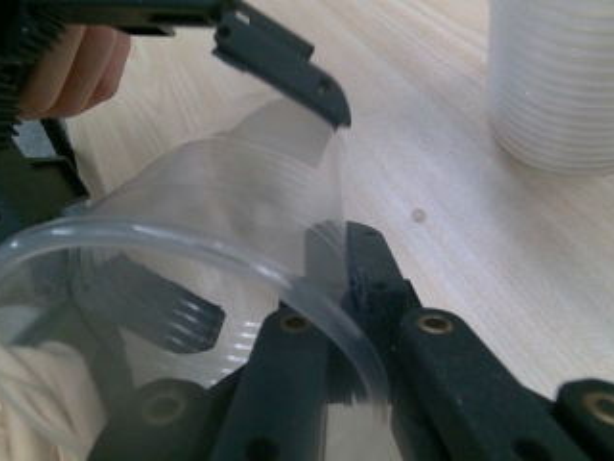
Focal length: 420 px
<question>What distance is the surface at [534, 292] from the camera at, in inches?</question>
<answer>The depth is 5.9 in.</answer>
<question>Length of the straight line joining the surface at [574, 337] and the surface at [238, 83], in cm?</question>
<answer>That's roughly 21.3 cm.</answer>
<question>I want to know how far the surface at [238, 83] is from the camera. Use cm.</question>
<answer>Roughly 25.2 cm.</answer>
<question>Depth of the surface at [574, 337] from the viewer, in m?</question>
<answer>I'd say 0.139 m.</answer>
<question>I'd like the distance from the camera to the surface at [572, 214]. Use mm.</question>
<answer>That's 154 mm.</answer>
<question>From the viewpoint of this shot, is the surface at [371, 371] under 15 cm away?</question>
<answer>yes</answer>
